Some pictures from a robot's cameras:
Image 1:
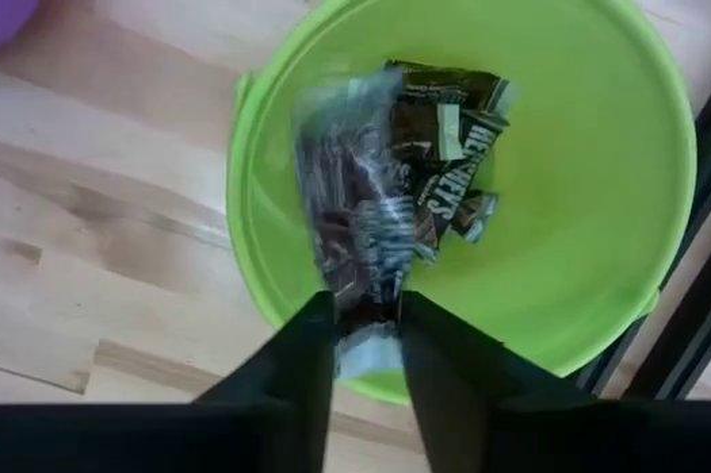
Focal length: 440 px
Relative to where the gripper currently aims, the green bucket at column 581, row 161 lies 3.5 inches to the right and 0.9 inches up.
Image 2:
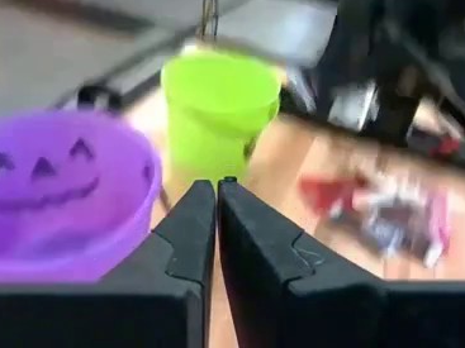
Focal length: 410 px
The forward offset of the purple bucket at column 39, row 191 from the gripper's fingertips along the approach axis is 10.3 inches.
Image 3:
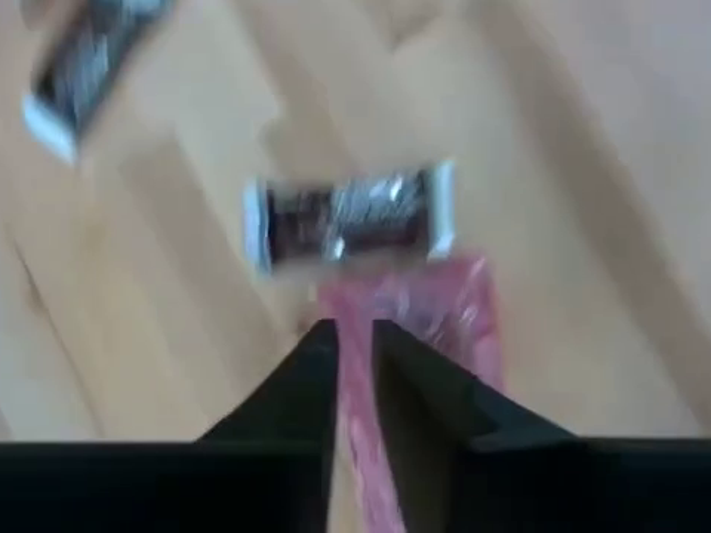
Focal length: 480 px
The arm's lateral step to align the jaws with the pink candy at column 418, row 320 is 1.0 inches to the right.
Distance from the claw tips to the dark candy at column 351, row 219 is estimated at 2.9 inches.
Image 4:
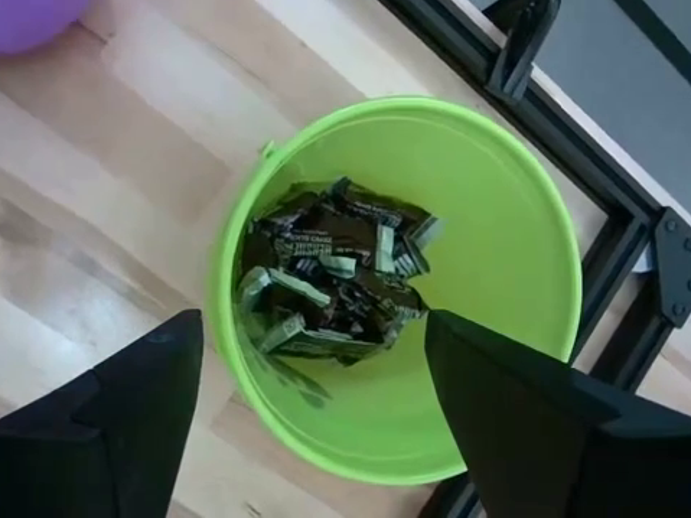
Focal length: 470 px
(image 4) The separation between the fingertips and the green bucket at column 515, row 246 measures 5.6 inches.
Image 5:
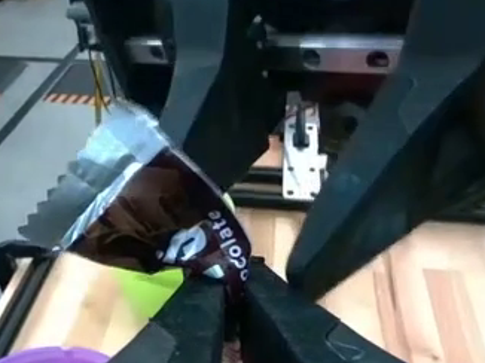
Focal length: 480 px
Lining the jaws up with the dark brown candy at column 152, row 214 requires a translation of 0.6 inches to the left and 0.9 inches up.
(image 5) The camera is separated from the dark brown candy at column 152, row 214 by 3.5 inches.
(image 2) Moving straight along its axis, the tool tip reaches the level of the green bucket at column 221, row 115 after 12.9 inches.
